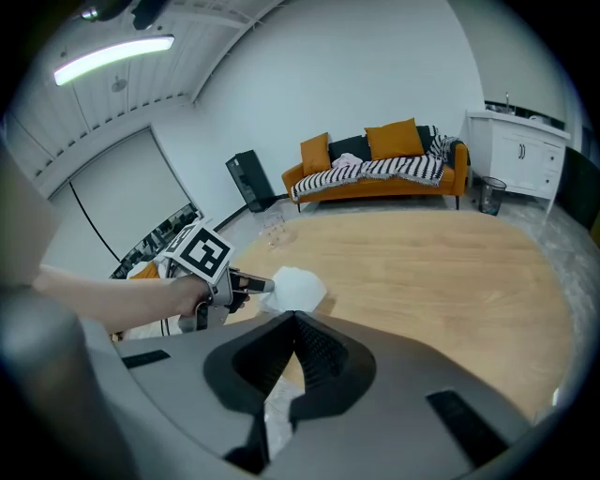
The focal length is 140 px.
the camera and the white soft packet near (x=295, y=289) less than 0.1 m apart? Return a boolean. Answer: false
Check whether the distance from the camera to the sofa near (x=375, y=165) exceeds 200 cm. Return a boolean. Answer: false
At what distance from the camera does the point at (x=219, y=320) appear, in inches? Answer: 7.5
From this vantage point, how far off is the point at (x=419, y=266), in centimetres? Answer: 23.9
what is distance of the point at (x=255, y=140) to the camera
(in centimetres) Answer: 197.5
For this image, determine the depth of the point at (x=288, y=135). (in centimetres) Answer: 171.4
